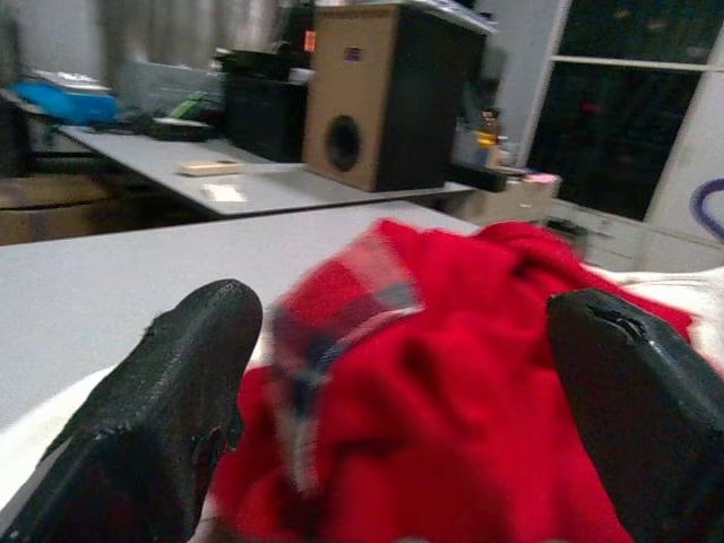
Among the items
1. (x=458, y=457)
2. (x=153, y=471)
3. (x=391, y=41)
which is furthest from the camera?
(x=391, y=41)

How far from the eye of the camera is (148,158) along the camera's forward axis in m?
0.886

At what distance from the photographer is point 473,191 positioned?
1118 millimetres

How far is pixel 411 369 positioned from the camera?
0.150 metres

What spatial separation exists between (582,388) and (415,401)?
0.205ft

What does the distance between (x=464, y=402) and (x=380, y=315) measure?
4.0 cm

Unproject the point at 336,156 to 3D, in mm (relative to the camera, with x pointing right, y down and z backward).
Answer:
(-57, -248, -970)

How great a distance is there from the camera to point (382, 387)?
143 millimetres

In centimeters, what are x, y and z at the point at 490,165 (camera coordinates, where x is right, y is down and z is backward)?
(33.5, -28.6, -120.8)

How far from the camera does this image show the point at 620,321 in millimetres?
77

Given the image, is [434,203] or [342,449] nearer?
[342,449]

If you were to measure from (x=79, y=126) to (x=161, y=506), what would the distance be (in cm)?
129.9

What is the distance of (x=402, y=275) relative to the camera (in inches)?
7.03

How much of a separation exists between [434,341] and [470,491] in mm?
45

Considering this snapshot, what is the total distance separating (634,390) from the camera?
0.232ft

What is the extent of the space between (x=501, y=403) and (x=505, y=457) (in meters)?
0.017

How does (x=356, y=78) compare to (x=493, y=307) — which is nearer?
(x=493, y=307)

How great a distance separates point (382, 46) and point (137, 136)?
612mm

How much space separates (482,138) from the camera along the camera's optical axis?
46.48 inches

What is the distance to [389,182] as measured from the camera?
0.939m

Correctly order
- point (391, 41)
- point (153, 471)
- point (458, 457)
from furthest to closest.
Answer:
1. point (391, 41)
2. point (458, 457)
3. point (153, 471)

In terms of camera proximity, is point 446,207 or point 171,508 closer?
point 171,508

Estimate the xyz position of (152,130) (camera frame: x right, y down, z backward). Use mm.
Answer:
(-505, -344, -1094)
